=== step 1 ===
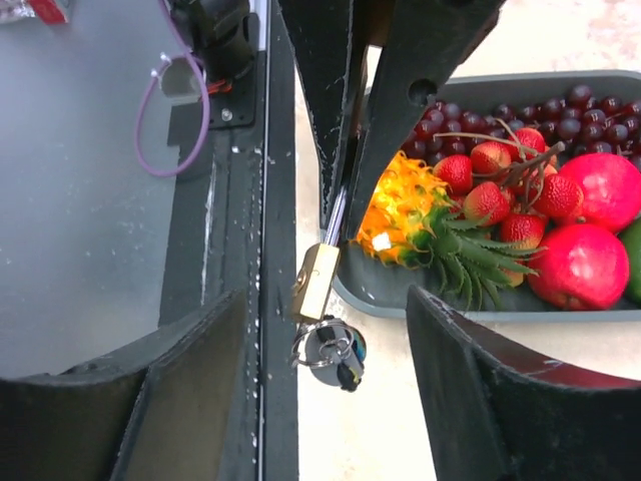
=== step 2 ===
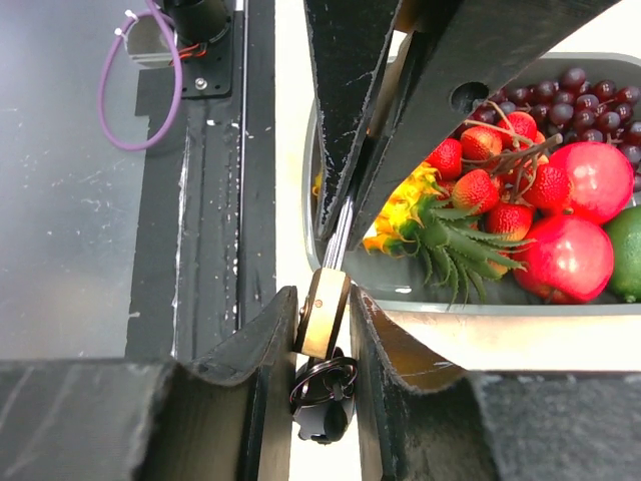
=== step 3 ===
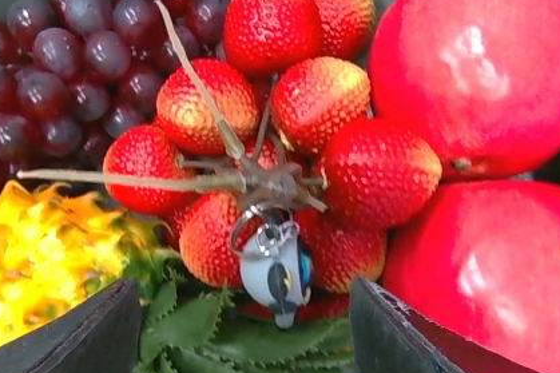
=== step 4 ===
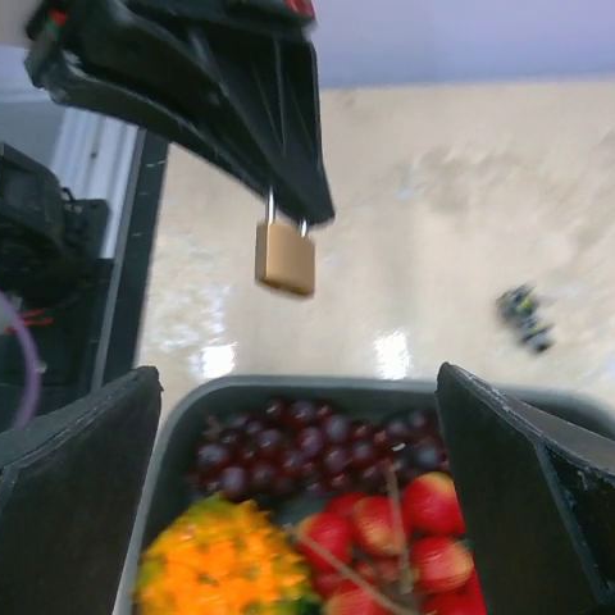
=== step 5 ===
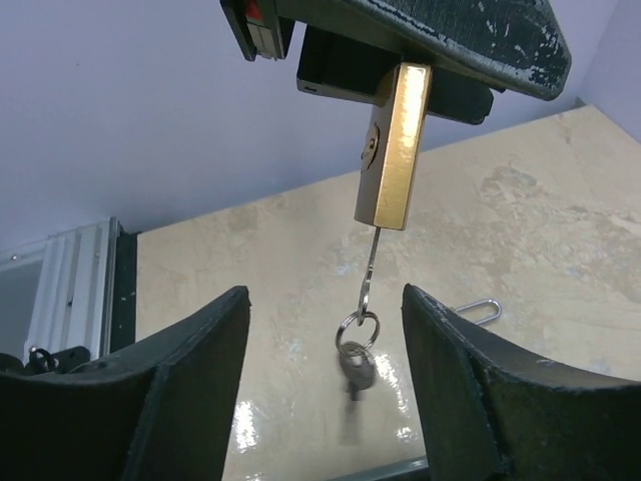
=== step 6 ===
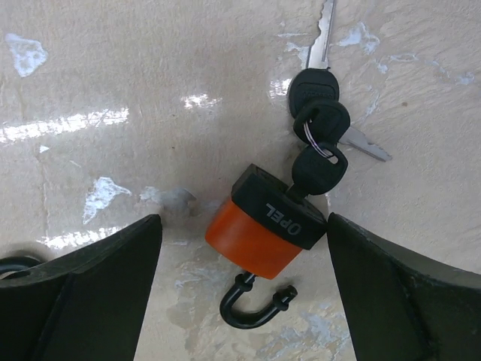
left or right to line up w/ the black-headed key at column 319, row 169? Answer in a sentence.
Horizontally, the black-headed key at column 319, row 169 is offset from the gripper to the right.
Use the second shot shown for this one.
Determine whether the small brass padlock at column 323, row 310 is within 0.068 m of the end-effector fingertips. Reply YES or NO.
YES
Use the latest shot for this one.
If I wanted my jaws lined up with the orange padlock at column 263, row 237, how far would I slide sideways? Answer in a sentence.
In the left-right direction, the orange padlock at column 263, row 237 is displaced from the claw by 0.01 m right.
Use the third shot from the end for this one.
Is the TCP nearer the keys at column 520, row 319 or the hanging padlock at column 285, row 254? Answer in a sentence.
Between the keys at column 520, row 319 and the hanging padlock at column 285, row 254, the closer to the fingers is the hanging padlock.
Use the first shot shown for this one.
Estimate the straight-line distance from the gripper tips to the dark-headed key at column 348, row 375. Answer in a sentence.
The gap from the gripper tips to the dark-headed key at column 348, row 375 is around 0.03 m.
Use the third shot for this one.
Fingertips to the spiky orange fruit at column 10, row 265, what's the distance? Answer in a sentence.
The distance from the fingertips to the spiky orange fruit at column 10, row 265 is 0.09 m.
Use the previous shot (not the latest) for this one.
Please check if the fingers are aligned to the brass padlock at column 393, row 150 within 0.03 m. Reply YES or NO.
NO
